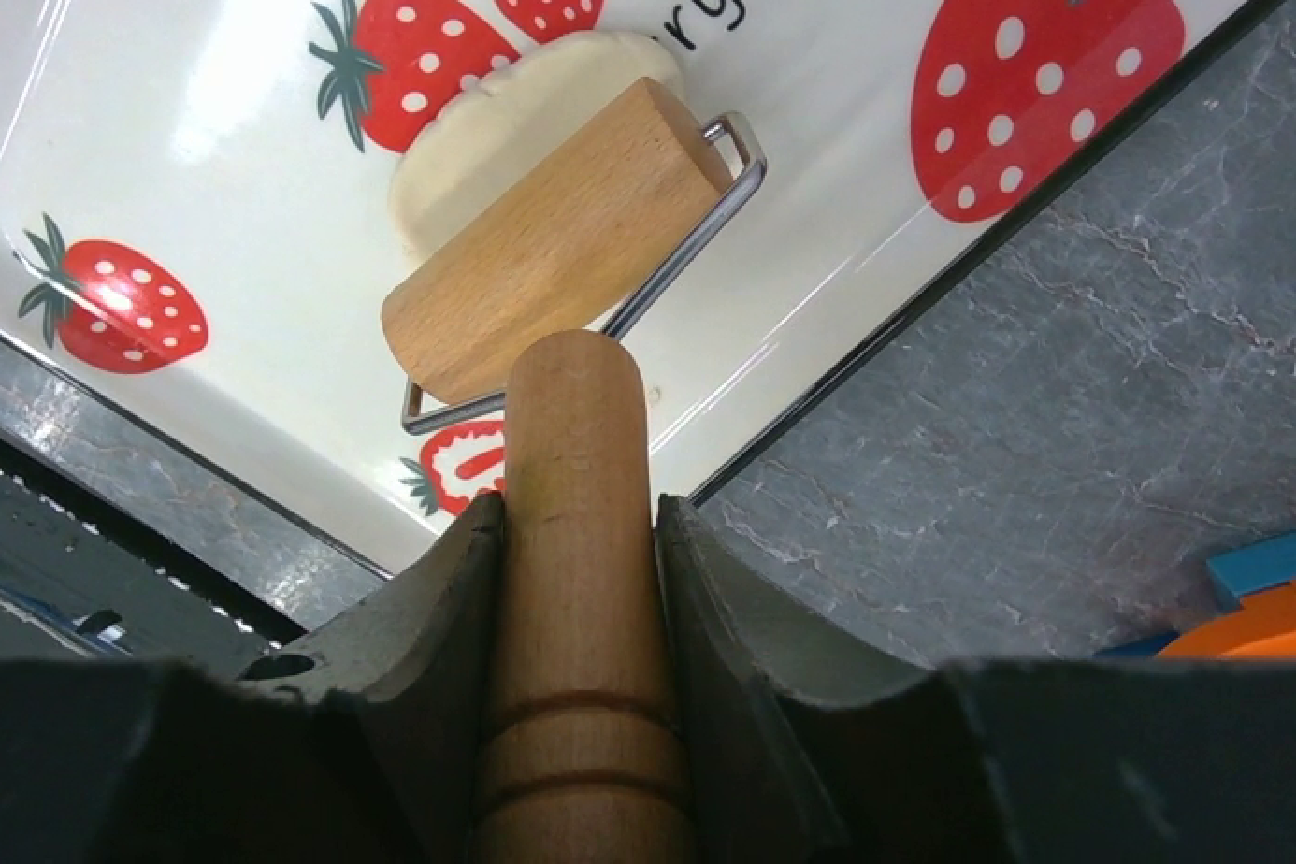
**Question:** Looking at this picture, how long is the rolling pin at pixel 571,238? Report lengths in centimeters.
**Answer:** 9.5 centimeters

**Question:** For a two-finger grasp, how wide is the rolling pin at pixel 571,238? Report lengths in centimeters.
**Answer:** 3.8 centimeters

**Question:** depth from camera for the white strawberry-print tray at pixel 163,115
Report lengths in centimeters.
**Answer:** 24.1 centimeters

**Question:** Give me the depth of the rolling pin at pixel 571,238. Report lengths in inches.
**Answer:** 7.5 inches

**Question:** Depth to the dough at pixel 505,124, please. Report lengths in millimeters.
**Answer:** 225 millimeters

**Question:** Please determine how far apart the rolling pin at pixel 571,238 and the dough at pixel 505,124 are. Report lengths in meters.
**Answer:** 0.056 meters

